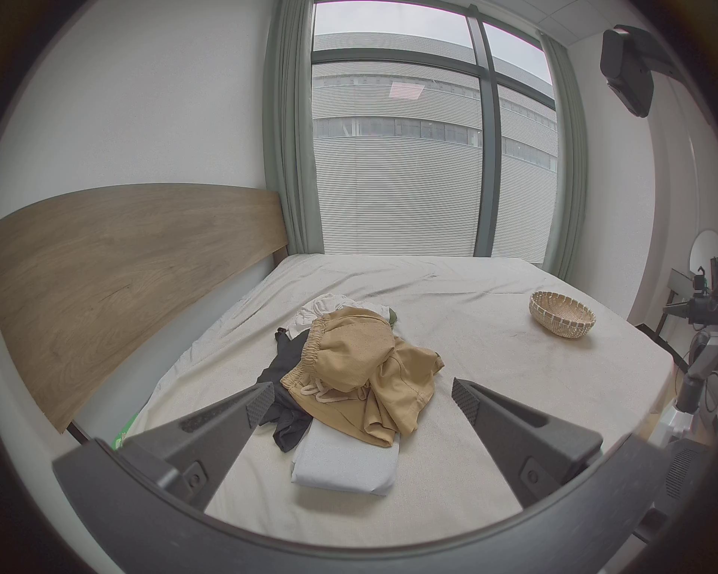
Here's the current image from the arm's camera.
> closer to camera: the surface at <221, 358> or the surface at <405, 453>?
The surface at <405, 453>, it seems.
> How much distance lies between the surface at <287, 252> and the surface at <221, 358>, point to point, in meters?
I'd say 1.09 meters.
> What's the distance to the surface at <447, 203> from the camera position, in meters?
1.39 meters, roughly.
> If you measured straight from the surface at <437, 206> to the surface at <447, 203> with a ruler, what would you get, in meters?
Estimated: 0.09 meters.
